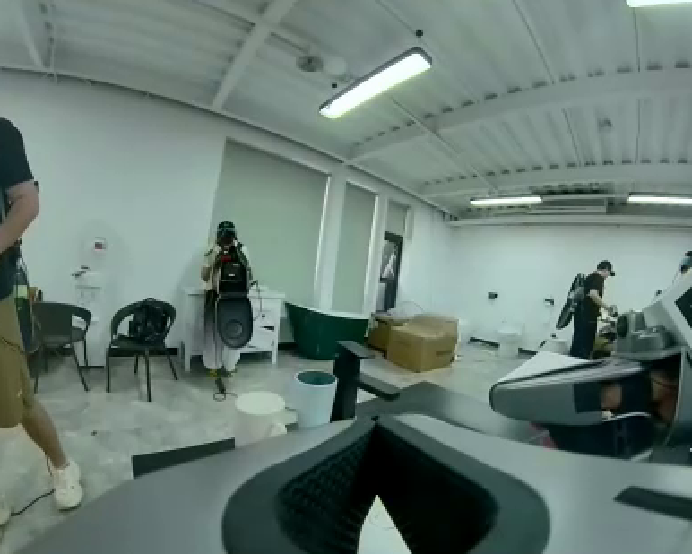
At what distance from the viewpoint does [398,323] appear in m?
3.74

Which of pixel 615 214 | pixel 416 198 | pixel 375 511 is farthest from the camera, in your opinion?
pixel 416 198

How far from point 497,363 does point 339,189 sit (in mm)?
3645

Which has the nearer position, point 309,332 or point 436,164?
point 309,332

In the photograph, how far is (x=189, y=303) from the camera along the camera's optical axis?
233.7cm

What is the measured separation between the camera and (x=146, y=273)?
8.039ft

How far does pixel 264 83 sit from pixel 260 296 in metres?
2.20

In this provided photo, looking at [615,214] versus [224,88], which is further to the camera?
[615,214]

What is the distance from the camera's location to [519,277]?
4547 millimetres

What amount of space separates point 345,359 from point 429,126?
293.0 centimetres

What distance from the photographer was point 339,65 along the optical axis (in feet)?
5.81

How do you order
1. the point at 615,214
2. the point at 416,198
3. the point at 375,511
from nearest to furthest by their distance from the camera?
the point at 375,511
the point at 615,214
the point at 416,198

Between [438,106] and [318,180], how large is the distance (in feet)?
6.43

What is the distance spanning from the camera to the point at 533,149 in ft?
8.92

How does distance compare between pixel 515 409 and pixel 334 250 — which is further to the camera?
pixel 334 250

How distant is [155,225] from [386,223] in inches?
139.75

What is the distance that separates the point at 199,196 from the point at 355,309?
111.75 inches

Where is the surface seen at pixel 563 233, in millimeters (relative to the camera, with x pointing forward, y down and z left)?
(3920, -804, -3821)

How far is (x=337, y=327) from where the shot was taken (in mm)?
3342

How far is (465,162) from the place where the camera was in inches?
129.60

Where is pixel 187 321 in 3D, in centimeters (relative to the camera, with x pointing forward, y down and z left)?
(234.3, 40.6, 148.6)

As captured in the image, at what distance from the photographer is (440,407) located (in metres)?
0.67

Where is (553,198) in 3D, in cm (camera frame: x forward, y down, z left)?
(344.3, -126.2, -316.7)
